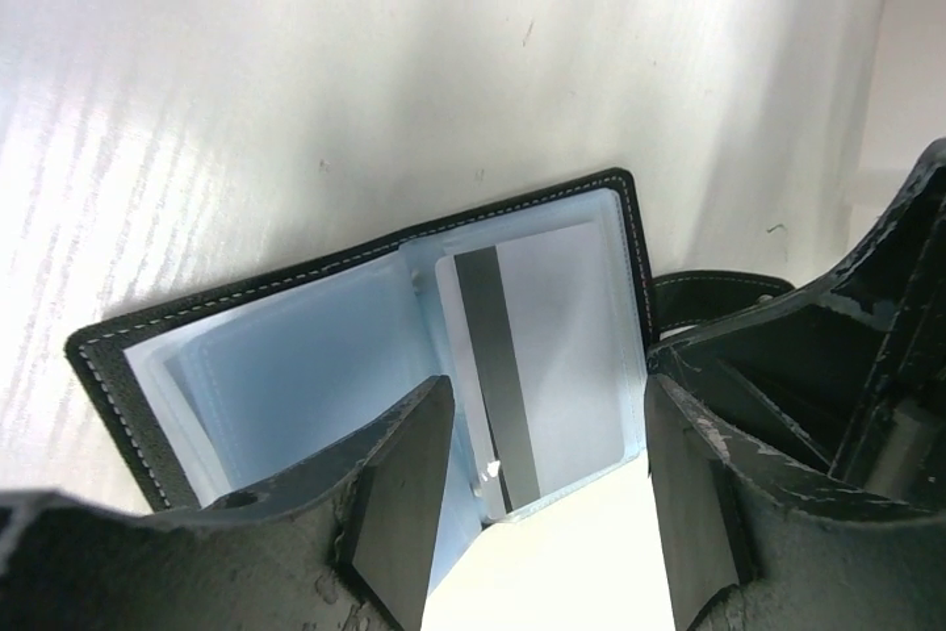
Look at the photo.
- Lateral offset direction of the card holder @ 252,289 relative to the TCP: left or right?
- left
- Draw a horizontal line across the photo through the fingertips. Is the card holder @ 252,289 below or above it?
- above
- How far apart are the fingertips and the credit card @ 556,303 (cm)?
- about 3.5 cm
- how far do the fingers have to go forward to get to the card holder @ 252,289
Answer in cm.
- about 1.7 cm
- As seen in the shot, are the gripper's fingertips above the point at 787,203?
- no
